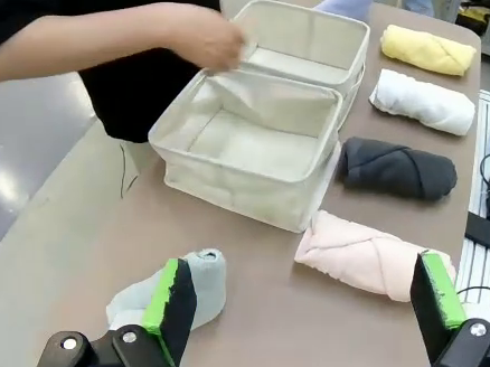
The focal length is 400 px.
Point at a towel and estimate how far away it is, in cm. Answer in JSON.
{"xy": [359, 255], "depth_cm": 57.1}
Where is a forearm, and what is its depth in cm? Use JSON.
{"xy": [56, 45], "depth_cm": 47.4}
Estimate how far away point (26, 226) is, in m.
1.604
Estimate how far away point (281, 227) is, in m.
0.669
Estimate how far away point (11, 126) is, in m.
2.028
